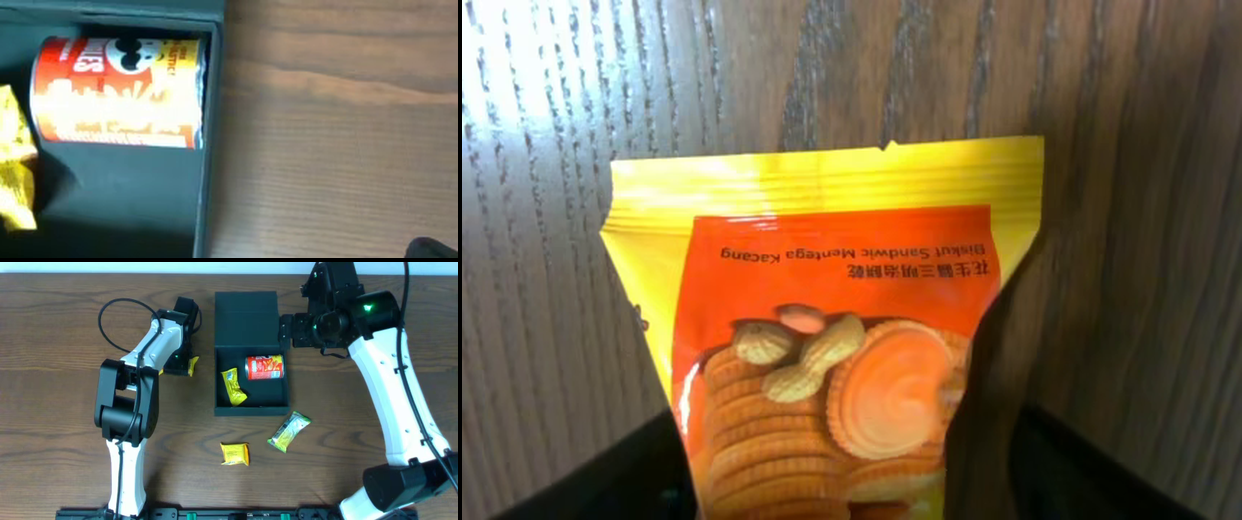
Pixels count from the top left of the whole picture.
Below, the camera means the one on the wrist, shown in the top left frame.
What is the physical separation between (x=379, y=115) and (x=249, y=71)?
92mm

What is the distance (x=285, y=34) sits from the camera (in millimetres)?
337

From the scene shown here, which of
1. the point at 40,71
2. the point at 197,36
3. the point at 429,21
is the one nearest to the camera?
the point at 40,71

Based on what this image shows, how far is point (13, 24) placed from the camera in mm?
330

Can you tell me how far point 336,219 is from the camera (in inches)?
13.84

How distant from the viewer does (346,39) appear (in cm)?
33.8

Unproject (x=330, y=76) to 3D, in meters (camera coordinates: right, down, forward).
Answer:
(0.068, -0.036, 0.340)

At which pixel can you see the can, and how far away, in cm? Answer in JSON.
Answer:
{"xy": [120, 90], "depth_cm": 27.1}

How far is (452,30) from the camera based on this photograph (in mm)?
337

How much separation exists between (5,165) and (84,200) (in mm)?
62

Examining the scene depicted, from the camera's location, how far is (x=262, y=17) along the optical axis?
33.6 cm

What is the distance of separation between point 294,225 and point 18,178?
195mm

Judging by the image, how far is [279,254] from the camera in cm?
35.4

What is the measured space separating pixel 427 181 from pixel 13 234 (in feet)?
0.974

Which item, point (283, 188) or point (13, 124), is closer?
point (13, 124)

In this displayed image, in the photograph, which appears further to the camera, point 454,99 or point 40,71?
point 454,99

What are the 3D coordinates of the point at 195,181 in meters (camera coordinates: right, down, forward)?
(-0.024, 0.037, 0.346)

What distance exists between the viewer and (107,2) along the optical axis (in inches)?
9.94
